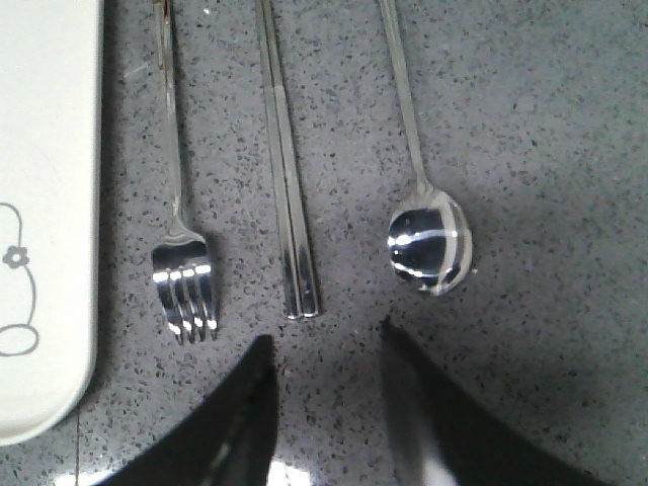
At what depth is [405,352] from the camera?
0.327 ft

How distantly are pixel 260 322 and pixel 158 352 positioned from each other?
4.6 centimetres

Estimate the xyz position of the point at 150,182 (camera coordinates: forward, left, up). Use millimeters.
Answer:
(238, 81, 23)

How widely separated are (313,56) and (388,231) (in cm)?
9.9

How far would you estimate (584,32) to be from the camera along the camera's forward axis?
251 millimetres

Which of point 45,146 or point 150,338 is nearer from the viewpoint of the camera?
point 150,338

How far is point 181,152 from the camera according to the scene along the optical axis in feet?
0.794

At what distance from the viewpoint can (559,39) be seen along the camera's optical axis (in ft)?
0.823

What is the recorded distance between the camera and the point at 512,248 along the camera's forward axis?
0.224 meters

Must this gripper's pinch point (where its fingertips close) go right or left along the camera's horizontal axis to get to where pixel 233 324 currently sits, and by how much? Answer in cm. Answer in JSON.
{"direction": "left", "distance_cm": 4.1}

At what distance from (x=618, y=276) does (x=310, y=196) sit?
140 mm

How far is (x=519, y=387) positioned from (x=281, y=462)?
0.103m

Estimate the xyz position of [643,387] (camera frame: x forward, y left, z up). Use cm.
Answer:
(20.7, -13.3, -6.4)

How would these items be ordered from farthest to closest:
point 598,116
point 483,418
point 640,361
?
point 598,116, point 640,361, point 483,418

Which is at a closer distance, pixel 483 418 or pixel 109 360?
pixel 483 418

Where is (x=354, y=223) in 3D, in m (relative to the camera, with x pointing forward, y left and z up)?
(0.230, -0.016, 0.004)

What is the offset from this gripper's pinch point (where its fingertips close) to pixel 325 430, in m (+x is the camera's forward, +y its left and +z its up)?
(0.090, 0.001, -0.050)

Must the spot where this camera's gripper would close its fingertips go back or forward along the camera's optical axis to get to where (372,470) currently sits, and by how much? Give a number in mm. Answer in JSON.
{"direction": "forward", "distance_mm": 86}

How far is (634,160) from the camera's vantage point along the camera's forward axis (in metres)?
0.233

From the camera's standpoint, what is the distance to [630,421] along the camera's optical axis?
0.669ft

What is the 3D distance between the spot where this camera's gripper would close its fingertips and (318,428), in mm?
103

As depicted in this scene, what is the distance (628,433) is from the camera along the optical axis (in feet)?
0.665

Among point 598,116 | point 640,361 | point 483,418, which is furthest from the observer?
point 598,116

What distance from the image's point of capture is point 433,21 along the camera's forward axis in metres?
0.256

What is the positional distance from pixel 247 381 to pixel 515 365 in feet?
0.514

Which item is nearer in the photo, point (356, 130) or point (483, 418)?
point (483, 418)

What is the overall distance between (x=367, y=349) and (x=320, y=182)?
79mm
